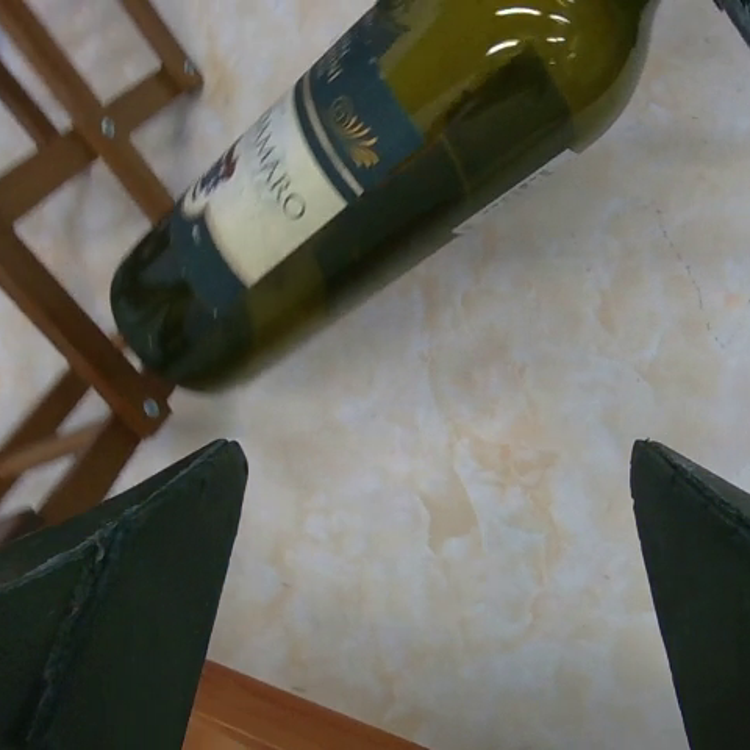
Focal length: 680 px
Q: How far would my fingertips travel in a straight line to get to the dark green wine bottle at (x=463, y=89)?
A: 108 mm
